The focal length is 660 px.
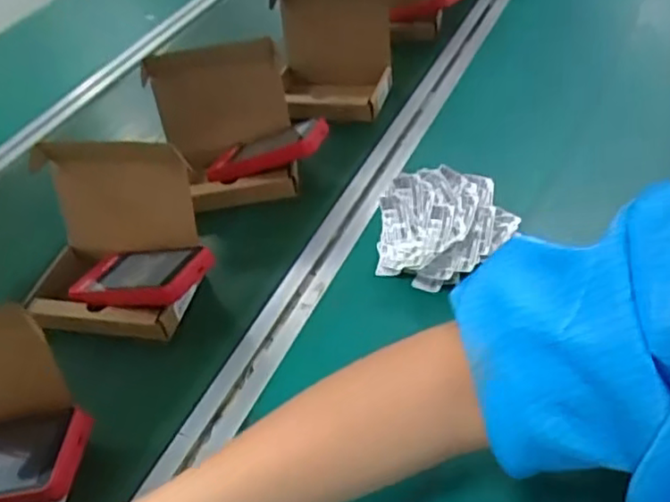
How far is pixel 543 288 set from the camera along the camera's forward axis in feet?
1.001

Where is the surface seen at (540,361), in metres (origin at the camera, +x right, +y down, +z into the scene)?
(0.091, 0.049, 0.296)

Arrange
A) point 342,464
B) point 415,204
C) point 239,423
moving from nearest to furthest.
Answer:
point 342,464 < point 239,423 < point 415,204

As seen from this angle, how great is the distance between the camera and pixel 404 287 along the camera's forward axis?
0.558 m

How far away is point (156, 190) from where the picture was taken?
57.4cm

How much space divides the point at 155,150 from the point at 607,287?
39.6 cm

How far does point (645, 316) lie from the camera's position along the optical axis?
0.269 meters

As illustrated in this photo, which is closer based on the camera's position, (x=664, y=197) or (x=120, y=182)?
(x=664, y=197)

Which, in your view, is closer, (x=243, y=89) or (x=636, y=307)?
(x=636, y=307)

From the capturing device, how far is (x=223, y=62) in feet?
2.293

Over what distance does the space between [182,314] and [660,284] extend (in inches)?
15.42

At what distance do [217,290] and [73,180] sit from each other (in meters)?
0.162

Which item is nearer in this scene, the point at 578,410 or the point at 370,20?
the point at 578,410

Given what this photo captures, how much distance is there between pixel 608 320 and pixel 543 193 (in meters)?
1.262

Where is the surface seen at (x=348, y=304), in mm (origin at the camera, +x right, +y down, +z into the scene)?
(11, 44, 551)

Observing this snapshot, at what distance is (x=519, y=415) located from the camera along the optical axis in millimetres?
309

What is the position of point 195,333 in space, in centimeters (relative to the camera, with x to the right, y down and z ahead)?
(-11.6, 6.8, 55.0)

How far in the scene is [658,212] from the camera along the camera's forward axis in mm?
280

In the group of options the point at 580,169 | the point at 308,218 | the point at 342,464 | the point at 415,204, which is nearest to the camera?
the point at 342,464

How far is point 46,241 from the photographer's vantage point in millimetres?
773

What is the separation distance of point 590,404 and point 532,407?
25 millimetres

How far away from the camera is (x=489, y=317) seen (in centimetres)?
31.8

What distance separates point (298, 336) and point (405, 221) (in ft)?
0.426
